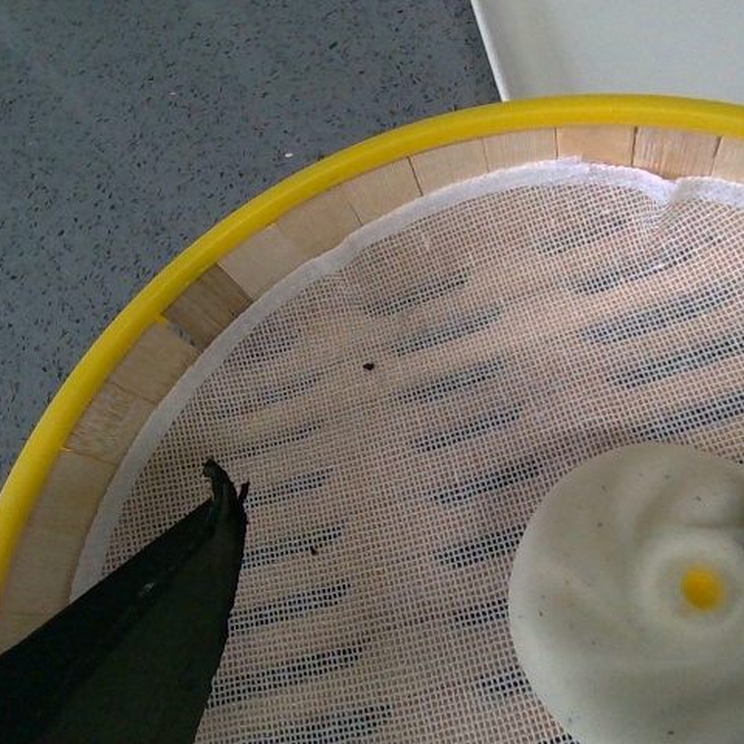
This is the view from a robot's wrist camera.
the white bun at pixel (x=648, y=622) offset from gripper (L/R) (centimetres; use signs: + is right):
2.2
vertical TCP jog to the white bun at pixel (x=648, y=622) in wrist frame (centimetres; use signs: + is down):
0.8
